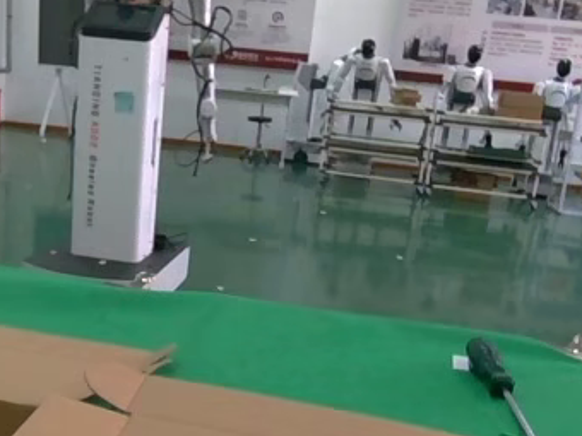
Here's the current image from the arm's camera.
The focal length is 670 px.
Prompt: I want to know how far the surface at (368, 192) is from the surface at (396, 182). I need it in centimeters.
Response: 64.4 cm.

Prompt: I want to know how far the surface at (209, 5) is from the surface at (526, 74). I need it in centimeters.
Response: 457.7 cm.

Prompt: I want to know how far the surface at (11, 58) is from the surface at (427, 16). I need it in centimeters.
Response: 428.3 cm.

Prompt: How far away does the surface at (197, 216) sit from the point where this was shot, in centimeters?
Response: 451.1 cm.

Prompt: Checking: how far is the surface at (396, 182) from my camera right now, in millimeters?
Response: 6449 mm.

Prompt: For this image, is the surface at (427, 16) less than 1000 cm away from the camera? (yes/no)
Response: Yes.

